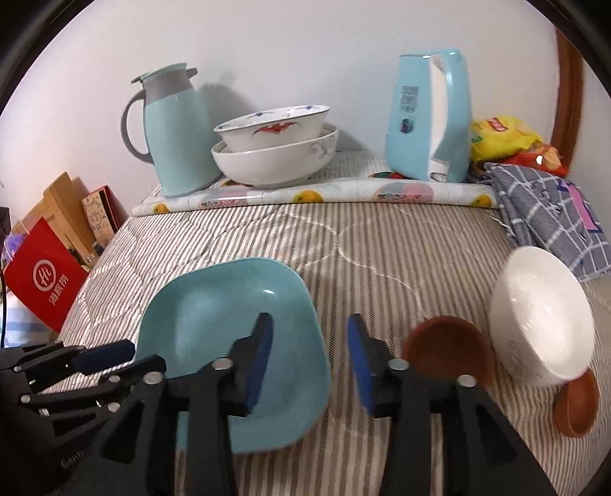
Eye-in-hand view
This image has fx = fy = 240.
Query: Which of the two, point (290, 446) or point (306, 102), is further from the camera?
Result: point (306, 102)
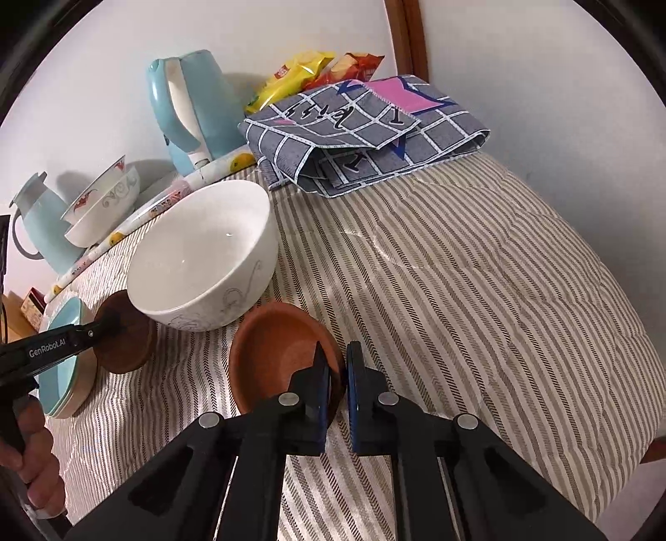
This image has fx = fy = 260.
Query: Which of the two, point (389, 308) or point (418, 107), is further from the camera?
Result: point (418, 107)
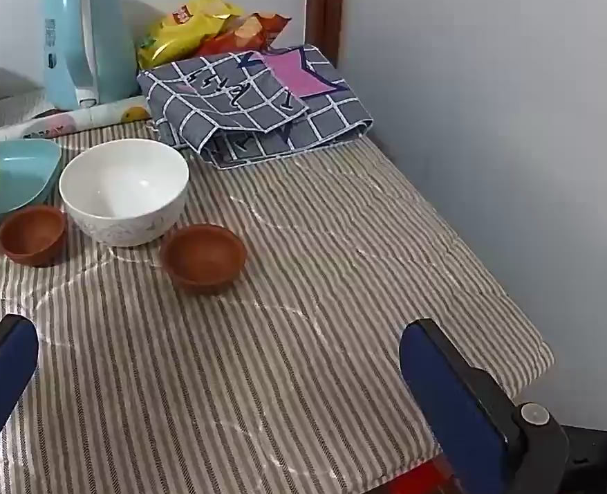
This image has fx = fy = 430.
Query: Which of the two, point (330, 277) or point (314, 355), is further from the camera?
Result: point (330, 277)
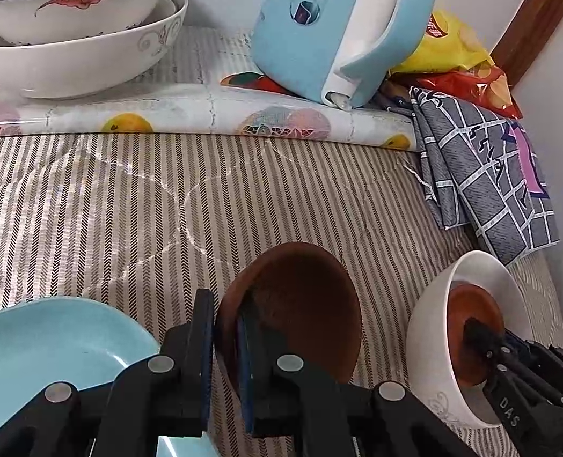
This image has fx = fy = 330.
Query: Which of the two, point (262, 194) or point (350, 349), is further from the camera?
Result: point (262, 194)
